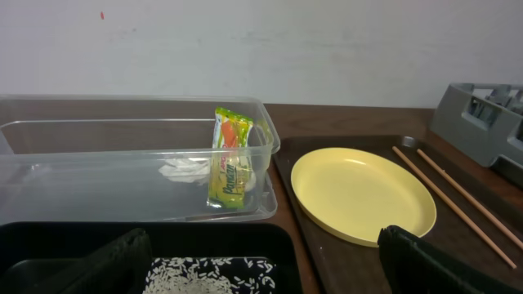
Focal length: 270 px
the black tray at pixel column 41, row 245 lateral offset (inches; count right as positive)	-8.0
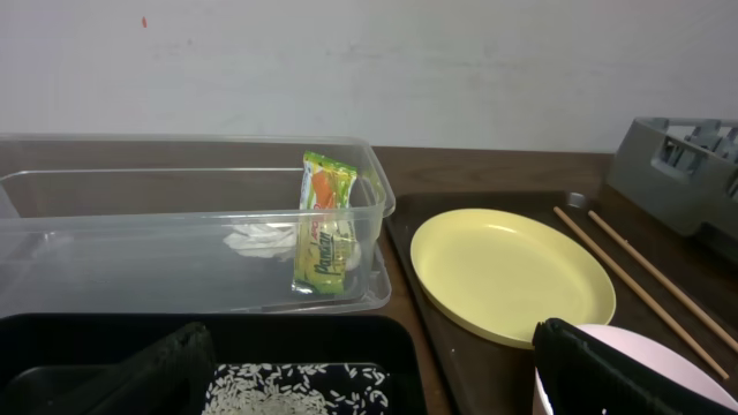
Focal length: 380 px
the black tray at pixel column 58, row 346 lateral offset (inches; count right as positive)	-8.0
